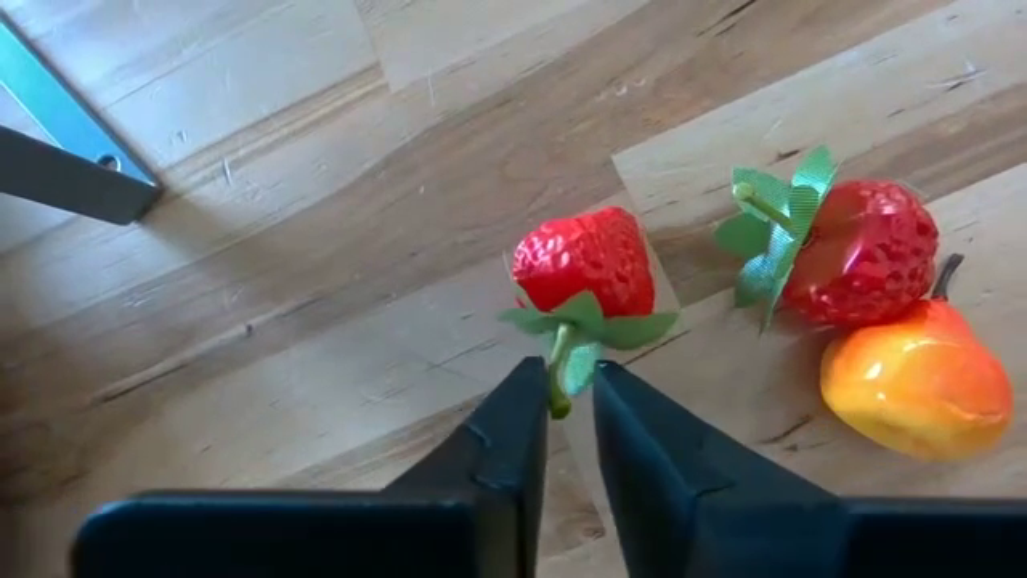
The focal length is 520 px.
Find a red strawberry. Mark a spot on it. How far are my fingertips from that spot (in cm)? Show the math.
Where the fingertips would meet: at (565, 383), depth ≈ 11.0 cm
Red strawberry: at (860, 275), depth ≈ 10.1 cm
Ahead = object depth - fingertip depth = 10.1 - 11.0 = -0.9 cm
Right of the fingertips ≈ 5.7 cm
Down from the fingertips ≈ -2.3 cm
Total distance = √(ahead² + right² + down²) = √((-0.9)² + 5.7² + (-2.3)²) = 6.2 cm
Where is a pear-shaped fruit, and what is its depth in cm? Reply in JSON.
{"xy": [915, 382], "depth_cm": 9.7}
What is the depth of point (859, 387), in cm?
10.2
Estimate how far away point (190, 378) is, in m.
0.146
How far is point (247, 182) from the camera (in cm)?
15.0
